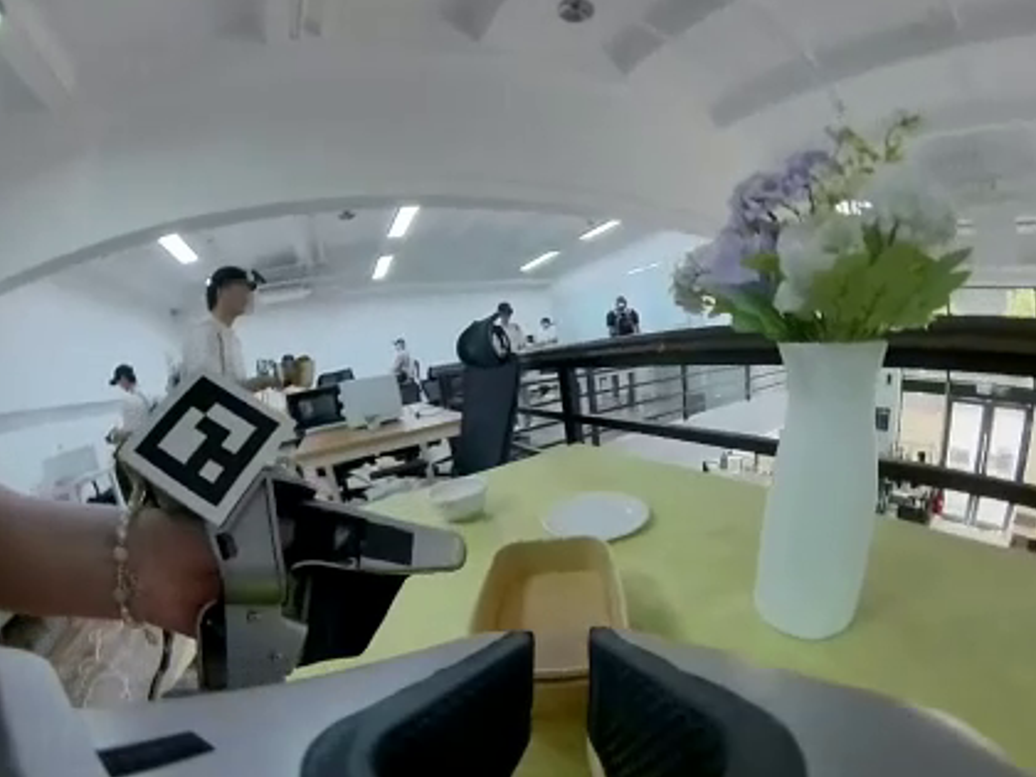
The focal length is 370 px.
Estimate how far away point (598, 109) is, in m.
2.59
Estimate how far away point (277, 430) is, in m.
0.16
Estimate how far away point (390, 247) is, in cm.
417.1
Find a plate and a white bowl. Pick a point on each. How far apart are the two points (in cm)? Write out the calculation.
Plate: at (598, 514), depth ≈ 52.9 cm
White bowl: at (460, 497), depth ≈ 55.0 cm
Difference in the image plane ≈ 20.8 cm
Depth difference = 55.0 − 52.9 = 2.1 cm
Distance = √(difference in the image plane² + depth difference²) = √(20.8² + 2.1²) = 20.9 cm
